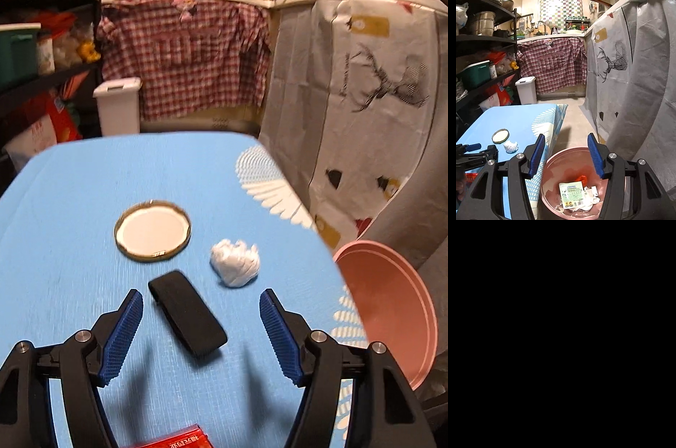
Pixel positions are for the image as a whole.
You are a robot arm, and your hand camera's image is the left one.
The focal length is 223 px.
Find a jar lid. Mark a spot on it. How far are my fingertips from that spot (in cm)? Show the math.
Where the fingertips would meet: pixel (201, 293), depth ≈ 13.1 cm
Jar lid: pixel (152, 234), depth ≈ 22.1 cm
Ahead = object depth - fingertip depth = 22.1 - 13.1 = 9.0 cm
Right of the fingertips ≈ -5.0 cm
Down from the fingertips ≈ -3.6 cm
Straight-line distance = sqrt(ahead^2 + right^2 + down^2) = sqrt(9.0^2 + (-5.0)^2 + (-3.6)^2) = 10.9 cm
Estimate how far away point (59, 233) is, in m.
0.21
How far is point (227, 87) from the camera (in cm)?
91.7
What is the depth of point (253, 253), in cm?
19.2
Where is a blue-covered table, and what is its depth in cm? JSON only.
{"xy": [57, 217], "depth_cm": 23.0}
